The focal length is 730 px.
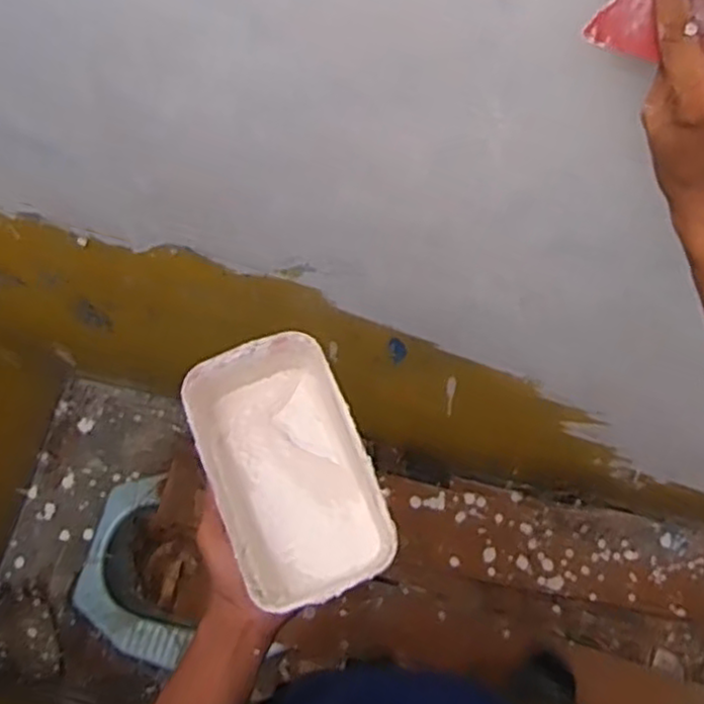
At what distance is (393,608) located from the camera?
1.460 metres

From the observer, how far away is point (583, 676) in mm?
1502

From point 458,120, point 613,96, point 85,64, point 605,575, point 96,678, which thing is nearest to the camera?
point 613,96

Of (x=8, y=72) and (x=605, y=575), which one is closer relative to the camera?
(x=8, y=72)

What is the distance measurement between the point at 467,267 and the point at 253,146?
0.284m

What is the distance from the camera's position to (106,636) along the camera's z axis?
1.399m

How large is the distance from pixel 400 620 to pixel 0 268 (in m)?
0.976

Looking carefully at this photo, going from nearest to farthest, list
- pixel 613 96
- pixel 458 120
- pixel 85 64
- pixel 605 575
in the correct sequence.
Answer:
pixel 613 96
pixel 458 120
pixel 85 64
pixel 605 575

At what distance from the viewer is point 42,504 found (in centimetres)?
152.4

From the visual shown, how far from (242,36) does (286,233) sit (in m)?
0.279

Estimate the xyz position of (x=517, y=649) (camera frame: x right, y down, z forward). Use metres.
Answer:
(0.328, 0.590, 1.455)

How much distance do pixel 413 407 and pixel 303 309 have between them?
29.1 centimetres

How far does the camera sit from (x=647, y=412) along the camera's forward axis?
1.293 m

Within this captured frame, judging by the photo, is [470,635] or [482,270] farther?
[470,635]

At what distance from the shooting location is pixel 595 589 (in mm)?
1522

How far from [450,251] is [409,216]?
0.327 feet

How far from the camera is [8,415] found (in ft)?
4.457

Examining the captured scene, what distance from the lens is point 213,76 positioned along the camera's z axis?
1.953 ft

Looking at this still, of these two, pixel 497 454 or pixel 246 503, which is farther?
pixel 497 454

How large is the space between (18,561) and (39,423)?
11.46 inches

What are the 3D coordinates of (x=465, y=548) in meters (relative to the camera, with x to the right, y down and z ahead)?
(0.234, 0.404, 1.507)

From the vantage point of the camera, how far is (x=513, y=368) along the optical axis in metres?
1.008

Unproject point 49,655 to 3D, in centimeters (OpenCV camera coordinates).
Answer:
(-57.7, 57.8, 139.7)
